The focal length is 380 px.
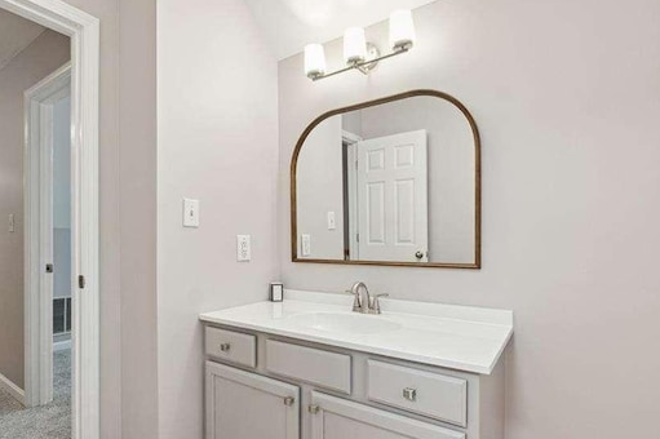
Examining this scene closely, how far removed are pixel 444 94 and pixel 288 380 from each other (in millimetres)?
1354

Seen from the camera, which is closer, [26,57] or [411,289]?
[411,289]

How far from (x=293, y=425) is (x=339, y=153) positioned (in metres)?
1.29

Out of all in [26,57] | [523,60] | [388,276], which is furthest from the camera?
[26,57]

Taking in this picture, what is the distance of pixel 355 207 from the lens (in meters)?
1.95

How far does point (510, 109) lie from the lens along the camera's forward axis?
1.55 metres

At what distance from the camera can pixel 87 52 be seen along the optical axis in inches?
66.1

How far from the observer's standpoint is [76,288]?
64.5 inches

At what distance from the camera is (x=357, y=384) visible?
1289 millimetres

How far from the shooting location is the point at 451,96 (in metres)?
1.68

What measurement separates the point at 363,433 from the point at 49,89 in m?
2.59

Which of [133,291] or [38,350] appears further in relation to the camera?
[38,350]

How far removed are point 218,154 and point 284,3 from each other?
853mm

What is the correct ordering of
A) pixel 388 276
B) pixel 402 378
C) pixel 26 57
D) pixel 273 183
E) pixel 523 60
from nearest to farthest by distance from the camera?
pixel 402 378, pixel 523 60, pixel 388 276, pixel 273 183, pixel 26 57

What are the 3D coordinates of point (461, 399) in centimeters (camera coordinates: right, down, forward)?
(38, 52, 108)

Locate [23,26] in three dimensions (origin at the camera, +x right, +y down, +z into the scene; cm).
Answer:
(-185, -116, 237)

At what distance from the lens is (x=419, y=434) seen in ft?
3.77

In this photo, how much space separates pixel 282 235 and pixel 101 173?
0.93 metres

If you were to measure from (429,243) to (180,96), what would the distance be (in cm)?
128

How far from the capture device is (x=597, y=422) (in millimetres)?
1314

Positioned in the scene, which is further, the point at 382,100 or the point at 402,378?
the point at 382,100

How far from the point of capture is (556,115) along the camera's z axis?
145 cm

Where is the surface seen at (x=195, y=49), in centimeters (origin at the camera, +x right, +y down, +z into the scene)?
(-61, -77, 179)
